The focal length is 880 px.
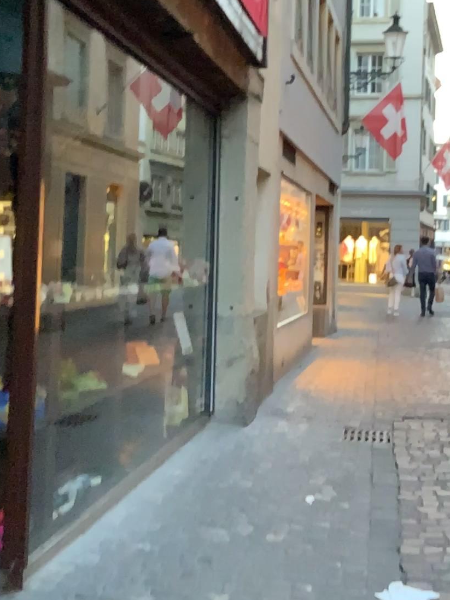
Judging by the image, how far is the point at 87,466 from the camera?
15.6 ft

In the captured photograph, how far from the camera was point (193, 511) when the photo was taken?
15.3 feet

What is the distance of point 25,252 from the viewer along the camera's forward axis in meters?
3.45

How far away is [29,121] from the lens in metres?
3.40

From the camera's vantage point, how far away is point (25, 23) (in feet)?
11.1

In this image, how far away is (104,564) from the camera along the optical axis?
385 centimetres

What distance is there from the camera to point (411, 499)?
4.95 meters

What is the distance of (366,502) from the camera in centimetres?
487

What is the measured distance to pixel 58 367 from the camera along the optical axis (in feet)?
14.9
